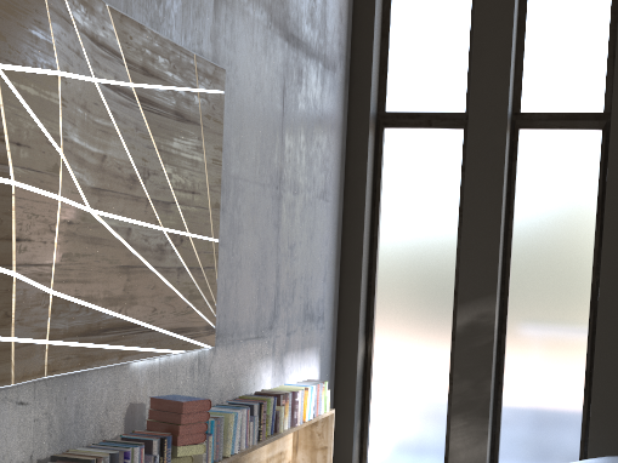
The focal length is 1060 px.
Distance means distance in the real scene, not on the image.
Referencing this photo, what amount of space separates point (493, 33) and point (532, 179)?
116cm

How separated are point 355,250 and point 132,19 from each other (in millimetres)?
4039

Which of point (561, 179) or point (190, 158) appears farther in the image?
point (561, 179)

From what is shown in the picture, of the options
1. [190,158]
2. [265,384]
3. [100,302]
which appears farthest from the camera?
[265,384]

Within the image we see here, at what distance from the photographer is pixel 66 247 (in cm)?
404

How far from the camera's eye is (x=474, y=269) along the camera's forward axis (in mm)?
8233

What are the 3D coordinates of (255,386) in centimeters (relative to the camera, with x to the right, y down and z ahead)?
(-34, 97, 663)

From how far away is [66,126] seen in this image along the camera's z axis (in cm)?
383

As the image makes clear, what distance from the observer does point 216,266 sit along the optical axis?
5.86 meters

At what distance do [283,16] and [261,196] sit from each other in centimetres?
119

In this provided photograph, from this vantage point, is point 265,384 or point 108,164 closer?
point 108,164

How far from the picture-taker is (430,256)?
8.66 metres

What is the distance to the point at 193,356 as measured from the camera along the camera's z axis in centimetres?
565

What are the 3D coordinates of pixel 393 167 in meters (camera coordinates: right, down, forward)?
(0.69, -0.51, 8.77)

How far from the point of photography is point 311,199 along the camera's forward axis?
7677mm

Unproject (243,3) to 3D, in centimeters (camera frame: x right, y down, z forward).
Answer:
(-37, -128, 622)

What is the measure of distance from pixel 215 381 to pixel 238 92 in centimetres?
165

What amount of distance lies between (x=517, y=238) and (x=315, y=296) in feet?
5.79

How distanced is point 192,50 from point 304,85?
6.44ft

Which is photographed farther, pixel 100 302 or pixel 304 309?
pixel 304 309

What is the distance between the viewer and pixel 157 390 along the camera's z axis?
5.20 metres

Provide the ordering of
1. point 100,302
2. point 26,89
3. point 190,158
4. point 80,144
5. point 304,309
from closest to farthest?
point 26,89, point 80,144, point 100,302, point 190,158, point 304,309

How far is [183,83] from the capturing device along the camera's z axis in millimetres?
5365
